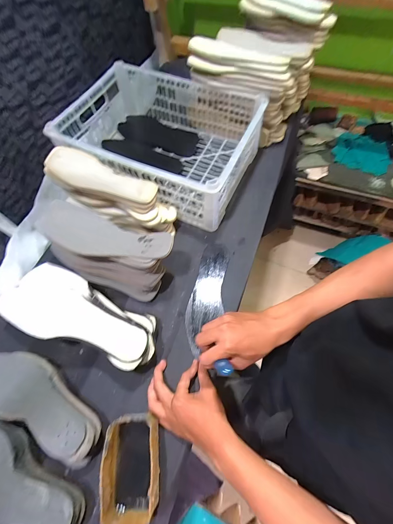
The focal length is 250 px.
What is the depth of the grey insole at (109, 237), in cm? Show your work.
Edge pixels: (38, 217), (166, 256)
Actual size ≈ 25.2 cm
Size in pixels = √((166 - 38)² + (256 - 217)²) = 134 px
Depth = focal length × actual size / size in pixels = 250 × 25.2 / 134 = 47.0 cm
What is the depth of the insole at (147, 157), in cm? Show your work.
Edge pixels: (103, 140), (183, 168)
Actual size ≈ 24.5 cm
Size in pixels = √((183 - 103)² + (168 - 140)²) = 85 px
Depth = focal length × actual size / size in pixels = 250 × 24.5 / 85 = 72.1 cm
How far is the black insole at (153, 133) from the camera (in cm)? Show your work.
Edge pixels: (118, 123), (196, 148)
Actual size ≈ 25.0 cm
Size in pixels = √((196 - 118)² + (148 - 123)²) = 82 px
Depth = focal length × actual size / size in pixels = 250 × 25.0 / 82 = 76.2 cm
